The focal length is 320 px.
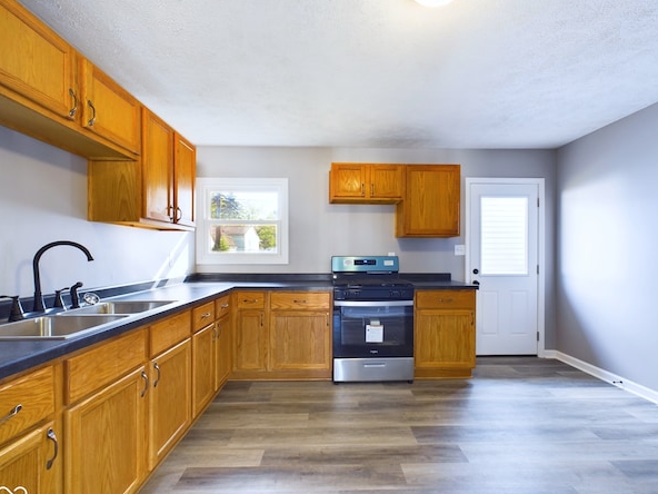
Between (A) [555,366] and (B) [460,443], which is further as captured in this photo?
(A) [555,366]

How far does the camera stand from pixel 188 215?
273 cm

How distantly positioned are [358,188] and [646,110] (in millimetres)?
2510

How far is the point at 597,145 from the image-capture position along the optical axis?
3.09 metres

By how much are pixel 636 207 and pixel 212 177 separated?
13.4 ft

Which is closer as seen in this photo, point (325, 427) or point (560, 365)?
point (325, 427)

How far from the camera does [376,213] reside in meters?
3.65

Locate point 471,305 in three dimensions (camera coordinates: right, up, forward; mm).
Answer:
(1375, -562, 2998)

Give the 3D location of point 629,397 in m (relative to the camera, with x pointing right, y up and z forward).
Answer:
(2.52, -1.26, 2.57)

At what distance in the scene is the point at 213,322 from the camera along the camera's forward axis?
252 centimetres

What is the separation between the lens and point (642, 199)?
260 cm

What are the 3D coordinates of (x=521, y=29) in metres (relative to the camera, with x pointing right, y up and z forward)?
(1.05, 1.18, 1.71)

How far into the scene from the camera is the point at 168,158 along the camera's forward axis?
2426 millimetres

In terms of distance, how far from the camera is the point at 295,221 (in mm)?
3651

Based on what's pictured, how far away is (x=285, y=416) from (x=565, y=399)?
90.0 inches

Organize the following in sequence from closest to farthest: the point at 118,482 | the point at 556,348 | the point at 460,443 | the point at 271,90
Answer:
the point at 118,482, the point at 460,443, the point at 271,90, the point at 556,348

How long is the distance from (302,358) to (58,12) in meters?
2.82

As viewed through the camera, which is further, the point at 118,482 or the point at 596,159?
the point at 596,159

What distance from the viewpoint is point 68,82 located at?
1.49m

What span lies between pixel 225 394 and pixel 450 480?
1.86 metres

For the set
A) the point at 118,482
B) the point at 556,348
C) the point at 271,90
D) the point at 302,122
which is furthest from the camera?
the point at 556,348

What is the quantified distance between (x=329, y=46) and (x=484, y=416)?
107 inches

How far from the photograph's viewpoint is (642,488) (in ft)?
5.20
